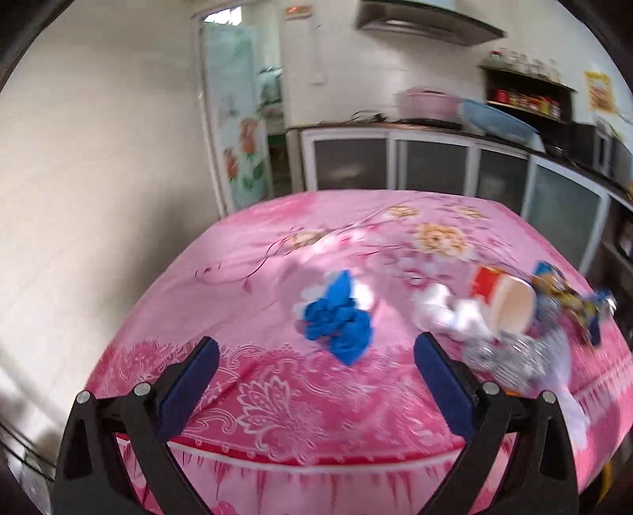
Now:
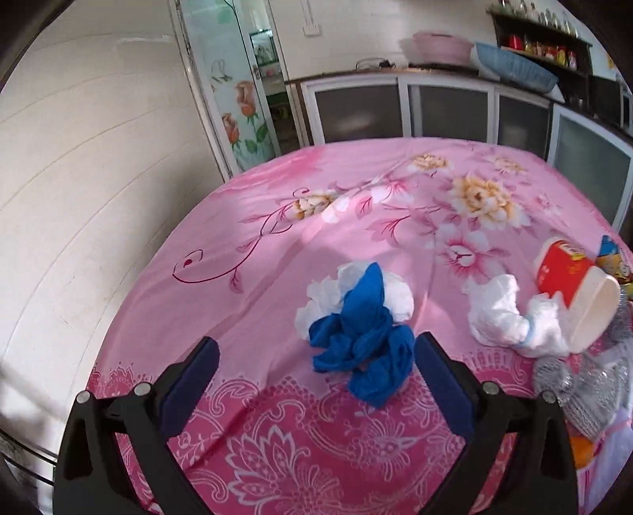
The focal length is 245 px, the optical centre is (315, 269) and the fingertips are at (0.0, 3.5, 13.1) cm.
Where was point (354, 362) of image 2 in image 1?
[332, 335]
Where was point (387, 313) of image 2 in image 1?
[354, 302]
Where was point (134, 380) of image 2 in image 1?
[160, 348]
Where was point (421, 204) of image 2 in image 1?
[388, 243]
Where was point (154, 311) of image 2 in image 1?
[178, 301]
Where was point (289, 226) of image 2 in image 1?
[288, 252]
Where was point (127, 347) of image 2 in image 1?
[152, 325]
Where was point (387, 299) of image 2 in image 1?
[355, 294]
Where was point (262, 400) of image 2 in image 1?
[267, 359]
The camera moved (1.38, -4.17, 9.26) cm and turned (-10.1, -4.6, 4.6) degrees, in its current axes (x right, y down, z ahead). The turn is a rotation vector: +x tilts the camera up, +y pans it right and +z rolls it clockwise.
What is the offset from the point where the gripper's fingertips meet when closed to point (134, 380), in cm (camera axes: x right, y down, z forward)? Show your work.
Same point in image 1: (160, 348)
Lens distortion: too large to triangulate
Depth ≈ 16.1 cm
Right of the camera ≈ -16.7 cm
Down from the camera ≈ 10.1 cm
From the fingertips = (right, down, depth) − fingertips = (-16.7, 10.1, 16.1) − (0.0, 3.5, 13.1) = (-16.7, 6.6, 3.0) cm
Between the fingers? no
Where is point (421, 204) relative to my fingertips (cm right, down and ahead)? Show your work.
Same point in image 1: (388, 243)
Lens distortion: too large to triangulate
Depth ≈ 28.9 cm
Right of the camera ≈ 13.7 cm
Down from the camera ≈ -8.5 cm
From the fingertips = (right, down, depth) − fingertips = (13.7, -8.5, 28.9) − (0.0, 3.5, 13.1) = (13.7, -12.0, 15.8) cm
Between the fingers? no
